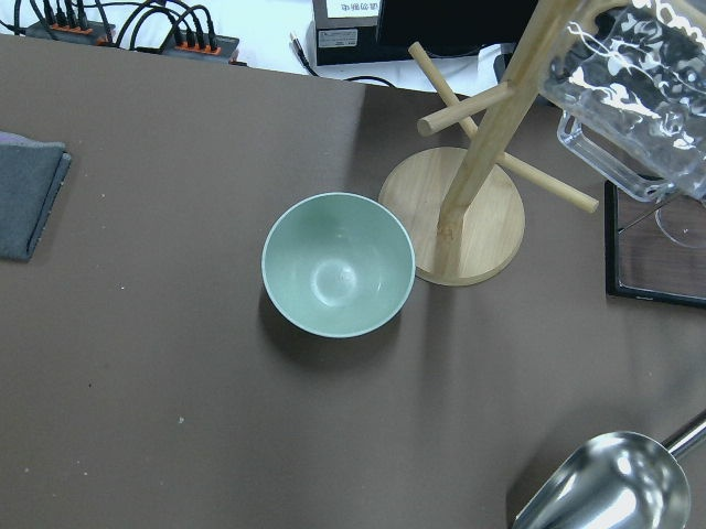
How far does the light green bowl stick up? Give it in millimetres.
52

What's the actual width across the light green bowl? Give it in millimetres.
134

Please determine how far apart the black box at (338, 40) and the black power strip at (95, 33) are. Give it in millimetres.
311

